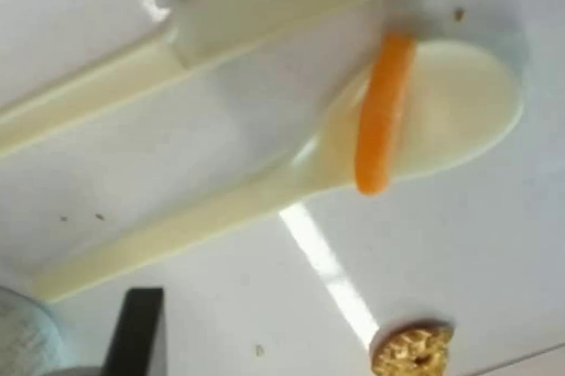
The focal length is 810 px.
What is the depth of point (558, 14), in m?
0.18
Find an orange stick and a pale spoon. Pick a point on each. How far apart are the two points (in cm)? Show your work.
Orange stick: pixel (386, 113), depth ≈ 18.3 cm
Pale spoon: pixel (224, 211), depth ≈ 22.1 cm
Gap in the image plane ≈ 4.2 cm
Depth gap = 22.1 - 18.3 = 3.8 cm
Total distance = √(gap in the image plane² + depth gap²) = √(4.2² + 3.8²) = 5.7 cm
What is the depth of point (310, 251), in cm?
23.6
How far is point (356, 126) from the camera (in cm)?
20.0
